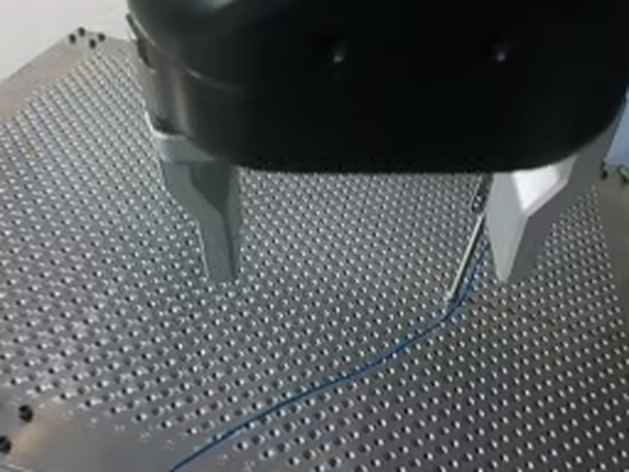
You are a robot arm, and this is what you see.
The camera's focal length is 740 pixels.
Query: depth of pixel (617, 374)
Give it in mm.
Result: Around 700 mm.
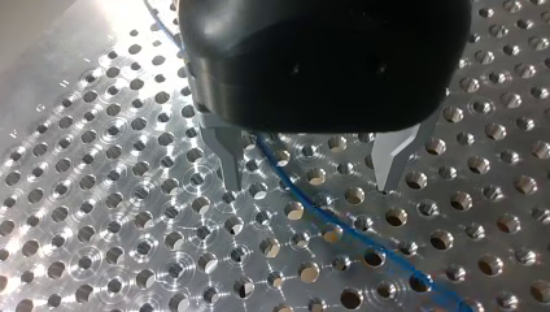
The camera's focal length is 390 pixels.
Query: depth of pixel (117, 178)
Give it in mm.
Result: Around 202 mm.
